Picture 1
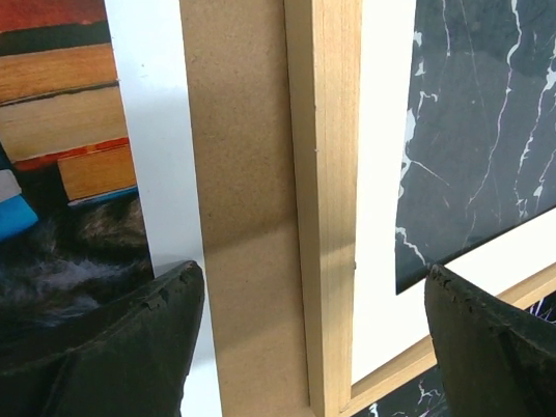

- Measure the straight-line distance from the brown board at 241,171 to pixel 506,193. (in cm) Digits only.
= 15.3
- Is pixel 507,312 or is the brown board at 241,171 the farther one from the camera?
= brown board at 241,171
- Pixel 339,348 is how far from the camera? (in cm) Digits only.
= 19.1
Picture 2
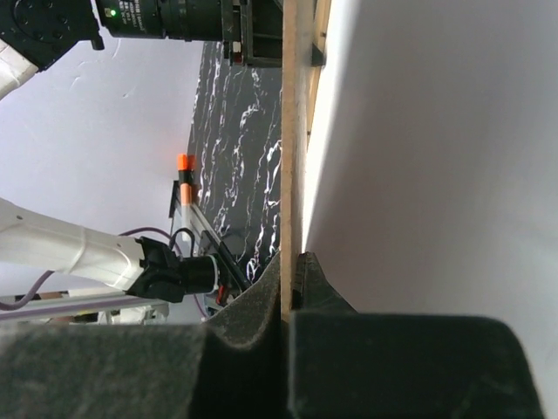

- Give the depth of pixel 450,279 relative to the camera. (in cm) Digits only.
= 26.6
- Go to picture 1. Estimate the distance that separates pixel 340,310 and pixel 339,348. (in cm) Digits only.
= 2.3
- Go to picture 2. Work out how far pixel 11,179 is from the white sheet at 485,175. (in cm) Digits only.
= 79.7
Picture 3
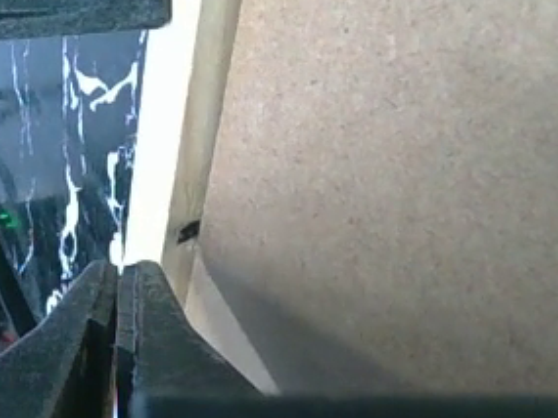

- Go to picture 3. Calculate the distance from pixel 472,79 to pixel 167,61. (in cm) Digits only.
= 6.2
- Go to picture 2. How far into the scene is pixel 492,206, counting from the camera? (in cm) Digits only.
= 24.0
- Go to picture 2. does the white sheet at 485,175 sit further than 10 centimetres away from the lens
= yes
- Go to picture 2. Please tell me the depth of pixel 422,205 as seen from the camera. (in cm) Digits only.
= 28.9
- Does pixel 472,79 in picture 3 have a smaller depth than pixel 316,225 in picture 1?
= yes
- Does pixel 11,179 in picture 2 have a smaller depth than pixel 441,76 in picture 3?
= no
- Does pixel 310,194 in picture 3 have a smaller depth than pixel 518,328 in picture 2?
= yes
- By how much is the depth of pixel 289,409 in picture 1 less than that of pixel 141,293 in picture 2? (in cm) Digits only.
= 34.4
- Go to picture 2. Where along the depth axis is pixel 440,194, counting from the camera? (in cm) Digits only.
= 27.4
